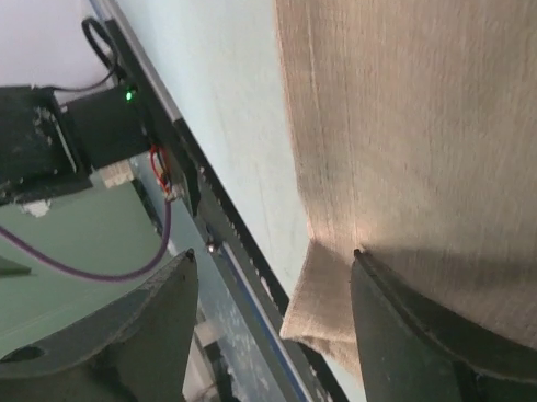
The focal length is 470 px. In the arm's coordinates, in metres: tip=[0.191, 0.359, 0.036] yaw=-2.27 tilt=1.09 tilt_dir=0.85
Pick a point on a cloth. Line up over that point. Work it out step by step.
Cloth: pixel (513, 72)
Going straight down, the gripper lands at: (335, 232)
Error right in the image ≈ 0.036 m
Error up in the image ≈ 0.084 m
Image right, in the arm's axes = (cos(yaw), sin(yaw)) = (cos(-2.27), sin(-2.27)) = (-0.644, -0.765)
Image up, in the arm's axes = (-sin(yaw), cos(yaw)) = (0.765, -0.644)
Move = error right · image right + error up · image up = 0.036 · (-0.644, -0.765) + 0.084 · (0.765, -0.644) = (0.041, -0.082) m
Goal = tip + move = (0.191, 0.359) + (0.041, -0.082) = (0.232, 0.277) m
Distance to move = √(0.041² + (-0.082)²) = 0.092 m
Lined up before moving (within 0.02 m)? 0.092 ≥ 0.02, so no
